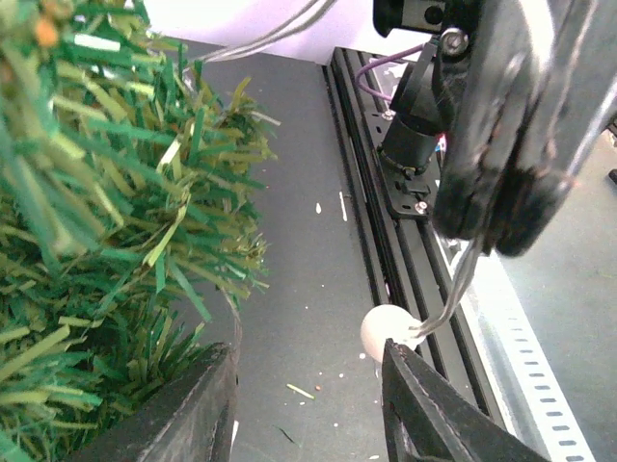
Behind point (x=256, y=422), at a greater camera distance, sits point (x=289, y=132), by 0.224 meters.
Behind point (x=598, y=352), at a greater camera distance, sits point (x=339, y=48), by 0.297 meters.
Behind point (x=490, y=359), at a greater camera distance, sits point (x=387, y=243), by 0.066 meters.
In this image, the depth of point (x=417, y=305) is roughly 0.370 meters.
